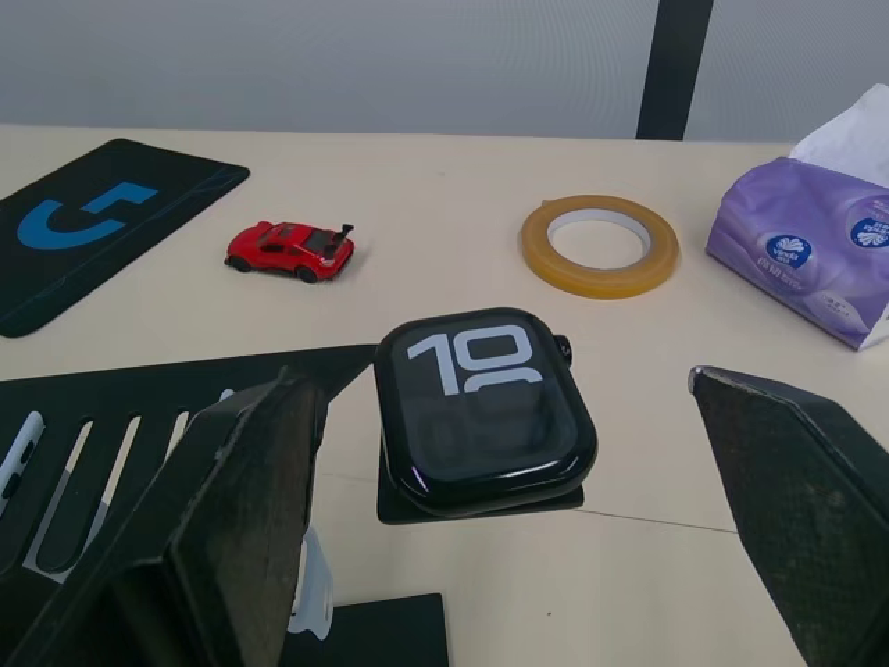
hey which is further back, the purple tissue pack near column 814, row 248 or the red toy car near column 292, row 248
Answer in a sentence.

Between the purple tissue pack near column 814, row 248 and the red toy car near column 292, row 248, the more distant from the lens is the red toy car.

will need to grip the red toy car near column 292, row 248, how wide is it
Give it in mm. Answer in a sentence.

The true width of the red toy car near column 292, row 248 is 39 mm.

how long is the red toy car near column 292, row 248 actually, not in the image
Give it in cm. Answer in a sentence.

The length of the red toy car near column 292, row 248 is about 9.7 cm.

